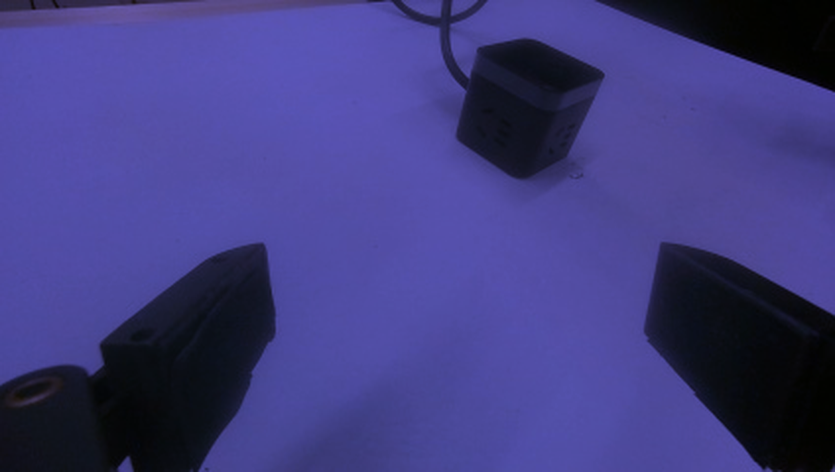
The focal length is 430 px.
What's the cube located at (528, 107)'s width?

I'd say 2.9 inches.

